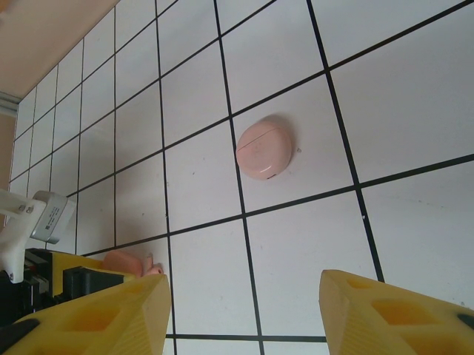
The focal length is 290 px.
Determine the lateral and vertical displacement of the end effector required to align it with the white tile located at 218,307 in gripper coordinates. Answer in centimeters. In gripper coordinates, pointing the fingers straight at the white tile located at 218,307 calls for a shift of 1.9cm to the left and 14.6cm down.
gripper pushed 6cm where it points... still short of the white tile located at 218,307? Yes
